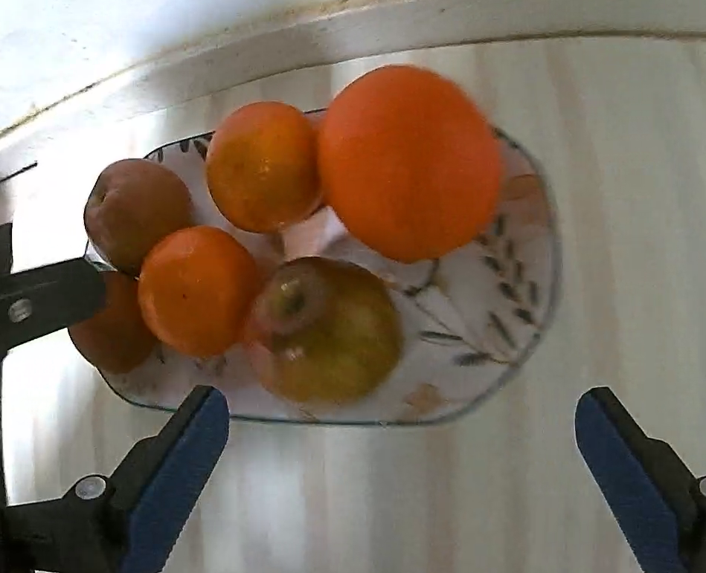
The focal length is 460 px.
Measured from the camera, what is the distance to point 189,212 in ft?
0.799

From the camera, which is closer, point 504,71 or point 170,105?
point 504,71

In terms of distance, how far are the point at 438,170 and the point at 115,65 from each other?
0.261 metres

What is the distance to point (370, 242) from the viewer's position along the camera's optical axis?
0.187 m

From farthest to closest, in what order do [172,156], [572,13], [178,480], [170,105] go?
[170,105] > [172,156] > [572,13] > [178,480]

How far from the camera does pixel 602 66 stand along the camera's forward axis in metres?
0.219

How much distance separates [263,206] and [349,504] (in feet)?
0.496

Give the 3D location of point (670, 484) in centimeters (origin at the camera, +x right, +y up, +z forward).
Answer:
(5.7, -3.8, 6.4)

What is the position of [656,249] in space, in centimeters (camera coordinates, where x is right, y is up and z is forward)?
(15.1, 1.7, 19.3)

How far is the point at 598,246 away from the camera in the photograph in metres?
0.203

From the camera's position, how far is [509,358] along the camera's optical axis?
7.15 inches

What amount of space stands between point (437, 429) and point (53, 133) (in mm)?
377

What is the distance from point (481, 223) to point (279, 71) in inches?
7.37

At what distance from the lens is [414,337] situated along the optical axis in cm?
21.3

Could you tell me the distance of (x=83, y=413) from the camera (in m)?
0.277

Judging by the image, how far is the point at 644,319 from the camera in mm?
189

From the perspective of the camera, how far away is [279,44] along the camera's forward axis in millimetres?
254

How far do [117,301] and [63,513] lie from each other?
171 mm

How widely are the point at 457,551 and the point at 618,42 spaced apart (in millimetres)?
302

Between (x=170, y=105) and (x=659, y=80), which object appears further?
(x=170, y=105)

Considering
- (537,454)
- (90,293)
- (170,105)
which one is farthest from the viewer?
(170,105)

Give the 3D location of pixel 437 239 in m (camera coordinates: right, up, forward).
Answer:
(0.032, 0.018, 0.173)

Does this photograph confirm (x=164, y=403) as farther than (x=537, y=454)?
Yes
